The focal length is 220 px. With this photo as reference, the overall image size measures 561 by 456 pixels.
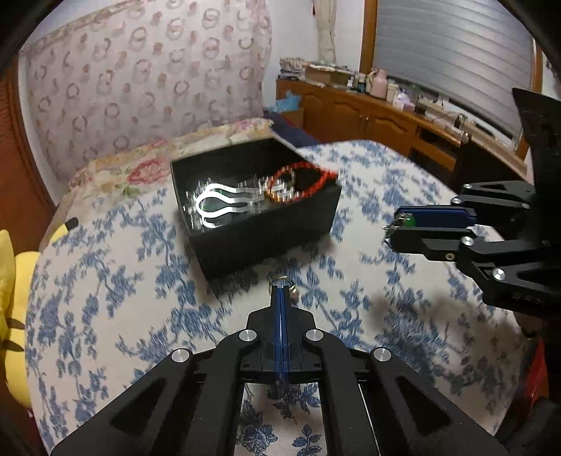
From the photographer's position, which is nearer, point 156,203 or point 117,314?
point 117,314

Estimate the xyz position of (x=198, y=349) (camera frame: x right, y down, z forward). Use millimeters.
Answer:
(-59, 80, 132)

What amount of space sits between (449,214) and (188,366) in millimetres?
162

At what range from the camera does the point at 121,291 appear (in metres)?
0.157

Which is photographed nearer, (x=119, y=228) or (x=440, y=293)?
(x=440, y=293)

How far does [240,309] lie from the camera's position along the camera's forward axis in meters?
0.158

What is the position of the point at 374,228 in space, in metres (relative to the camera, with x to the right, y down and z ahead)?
(0.104, -0.011, 0.223)

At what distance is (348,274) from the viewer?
0.599 feet

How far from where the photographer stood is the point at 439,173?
3.247ft

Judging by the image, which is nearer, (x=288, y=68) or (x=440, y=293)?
(x=440, y=293)

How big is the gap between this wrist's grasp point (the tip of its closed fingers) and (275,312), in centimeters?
3.5

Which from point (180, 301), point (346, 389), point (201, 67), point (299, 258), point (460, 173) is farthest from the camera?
point (201, 67)

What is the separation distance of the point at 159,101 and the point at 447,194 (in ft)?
6.679

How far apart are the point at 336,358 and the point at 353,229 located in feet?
0.576

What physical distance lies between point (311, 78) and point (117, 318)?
78.57 inches

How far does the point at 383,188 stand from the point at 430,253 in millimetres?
208

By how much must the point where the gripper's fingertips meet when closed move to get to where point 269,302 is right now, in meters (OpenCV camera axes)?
(-0.008, 0.015, 0.032)

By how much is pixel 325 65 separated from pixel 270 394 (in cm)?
199.4

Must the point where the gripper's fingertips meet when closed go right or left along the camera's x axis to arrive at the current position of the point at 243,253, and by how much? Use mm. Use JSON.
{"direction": "left", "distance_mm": 28}

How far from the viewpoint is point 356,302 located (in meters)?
0.164

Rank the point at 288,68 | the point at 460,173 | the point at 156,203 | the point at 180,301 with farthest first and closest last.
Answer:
the point at 288,68 > the point at 460,173 > the point at 156,203 > the point at 180,301

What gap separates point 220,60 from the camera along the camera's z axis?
4.500ft

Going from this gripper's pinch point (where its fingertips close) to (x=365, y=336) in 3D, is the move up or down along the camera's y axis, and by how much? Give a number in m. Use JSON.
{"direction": "down", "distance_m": 0.040}

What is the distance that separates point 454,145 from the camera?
0.841 meters

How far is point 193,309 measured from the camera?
0.154 m

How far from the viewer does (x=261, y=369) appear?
66mm

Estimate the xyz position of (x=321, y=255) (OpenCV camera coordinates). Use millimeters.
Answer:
(38, 16, 196)
